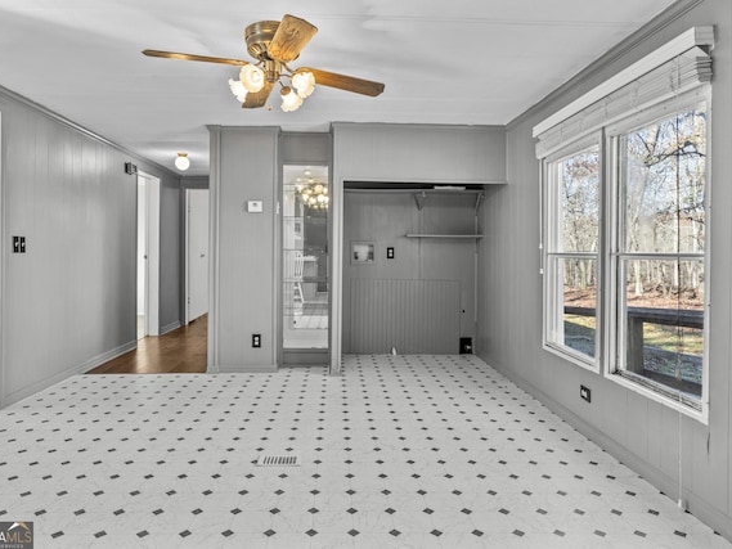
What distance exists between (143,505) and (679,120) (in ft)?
11.6

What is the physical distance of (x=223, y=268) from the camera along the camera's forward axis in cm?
540

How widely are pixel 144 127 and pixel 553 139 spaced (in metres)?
4.14

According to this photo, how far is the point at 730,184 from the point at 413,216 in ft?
13.6

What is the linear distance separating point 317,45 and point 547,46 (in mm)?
1525

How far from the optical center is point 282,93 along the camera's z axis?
2846 mm

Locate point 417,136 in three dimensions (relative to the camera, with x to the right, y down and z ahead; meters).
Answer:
(0.54, -1.45, 5.22)

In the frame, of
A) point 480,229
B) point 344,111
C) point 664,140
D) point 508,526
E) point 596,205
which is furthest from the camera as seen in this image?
point 480,229

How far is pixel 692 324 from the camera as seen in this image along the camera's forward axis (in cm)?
266

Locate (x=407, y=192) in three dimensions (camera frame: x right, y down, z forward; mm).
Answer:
(512, -1025, 6164)

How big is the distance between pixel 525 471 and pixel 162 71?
376cm

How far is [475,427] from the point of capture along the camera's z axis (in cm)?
375

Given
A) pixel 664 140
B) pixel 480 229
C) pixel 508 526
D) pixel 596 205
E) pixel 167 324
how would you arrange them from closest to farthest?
pixel 508 526
pixel 664 140
pixel 596 205
pixel 480 229
pixel 167 324

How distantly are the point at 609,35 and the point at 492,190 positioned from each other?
2.71 meters

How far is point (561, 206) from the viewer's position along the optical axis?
13.7ft

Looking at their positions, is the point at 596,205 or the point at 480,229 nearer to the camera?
the point at 596,205

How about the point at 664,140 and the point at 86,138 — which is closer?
the point at 664,140

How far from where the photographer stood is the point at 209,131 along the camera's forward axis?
5.46 meters

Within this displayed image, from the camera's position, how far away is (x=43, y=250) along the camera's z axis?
4.69 m

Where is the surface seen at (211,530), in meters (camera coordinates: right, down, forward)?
(-0.73, 1.21, 2.33)

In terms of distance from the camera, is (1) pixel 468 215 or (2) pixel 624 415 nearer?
(2) pixel 624 415

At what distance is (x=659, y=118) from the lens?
282 centimetres

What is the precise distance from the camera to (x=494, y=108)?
4652 millimetres
